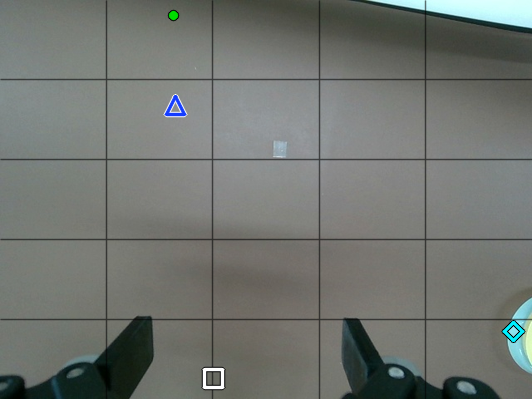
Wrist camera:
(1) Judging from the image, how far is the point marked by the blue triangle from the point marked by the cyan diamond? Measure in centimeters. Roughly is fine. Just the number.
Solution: 79
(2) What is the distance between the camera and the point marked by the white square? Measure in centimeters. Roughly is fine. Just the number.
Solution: 64
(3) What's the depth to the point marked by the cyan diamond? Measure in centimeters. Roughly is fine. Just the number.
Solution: 64
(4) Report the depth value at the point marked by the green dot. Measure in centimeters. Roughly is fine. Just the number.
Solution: 56
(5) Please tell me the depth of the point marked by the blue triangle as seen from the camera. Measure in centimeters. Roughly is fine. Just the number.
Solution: 58
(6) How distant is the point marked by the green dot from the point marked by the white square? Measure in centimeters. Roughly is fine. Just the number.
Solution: 69
